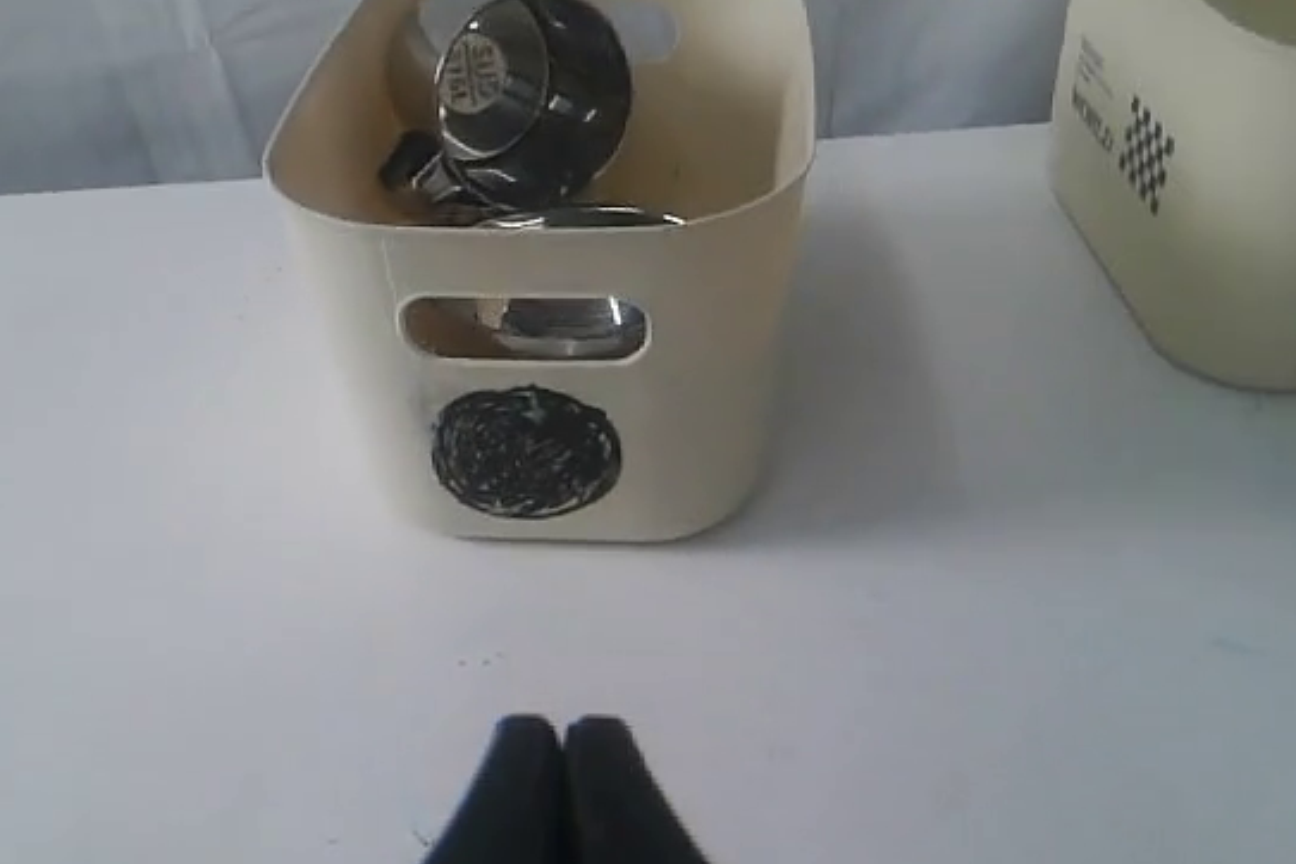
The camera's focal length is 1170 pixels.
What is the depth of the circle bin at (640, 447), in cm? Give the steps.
Actual span ≈ 15.7 cm
Opposite edges: (299, 255), (795, 255)
Span in the image = 795 - 299 = 496 px
Depth = focal length × actual span / span in the image = 1170 × 15.7 / 496 = 37.0 cm
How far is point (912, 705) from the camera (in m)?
0.379
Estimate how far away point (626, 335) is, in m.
0.376
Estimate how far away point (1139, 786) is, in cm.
35.2
